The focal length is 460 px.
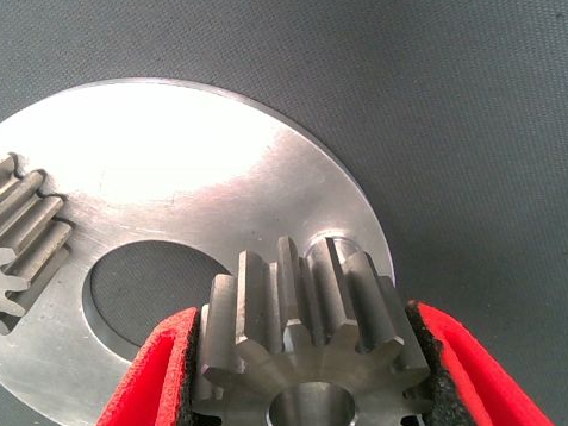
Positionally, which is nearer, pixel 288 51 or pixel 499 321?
pixel 288 51

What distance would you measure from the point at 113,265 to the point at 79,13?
0.071m

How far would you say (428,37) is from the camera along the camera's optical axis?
0.358ft

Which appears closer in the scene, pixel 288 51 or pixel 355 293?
pixel 355 293

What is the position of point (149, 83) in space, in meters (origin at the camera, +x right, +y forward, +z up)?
(-0.032, 0.106, 0.030)

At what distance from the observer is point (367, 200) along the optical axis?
0.127 m

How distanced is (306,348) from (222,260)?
6.0 cm

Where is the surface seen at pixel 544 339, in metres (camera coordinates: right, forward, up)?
(0.086, 0.154, -0.042)

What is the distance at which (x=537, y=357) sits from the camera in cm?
15.8

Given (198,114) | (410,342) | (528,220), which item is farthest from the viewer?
(528,220)

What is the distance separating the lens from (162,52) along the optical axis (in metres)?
0.109

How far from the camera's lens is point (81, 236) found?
0.407 ft

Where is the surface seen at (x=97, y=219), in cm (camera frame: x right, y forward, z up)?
(-5.0, 12.2, -0.2)

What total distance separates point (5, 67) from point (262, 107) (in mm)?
65

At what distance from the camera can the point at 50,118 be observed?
0.108 meters

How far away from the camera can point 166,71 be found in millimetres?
111

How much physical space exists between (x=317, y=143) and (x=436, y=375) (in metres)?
0.061

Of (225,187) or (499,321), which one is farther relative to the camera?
(499,321)

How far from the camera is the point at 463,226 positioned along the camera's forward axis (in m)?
0.134

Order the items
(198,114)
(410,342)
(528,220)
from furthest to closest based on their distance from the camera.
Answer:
(528,220) > (198,114) > (410,342)

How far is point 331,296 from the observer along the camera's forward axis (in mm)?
80

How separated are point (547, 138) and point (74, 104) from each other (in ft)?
0.394

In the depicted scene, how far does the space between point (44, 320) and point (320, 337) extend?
102mm
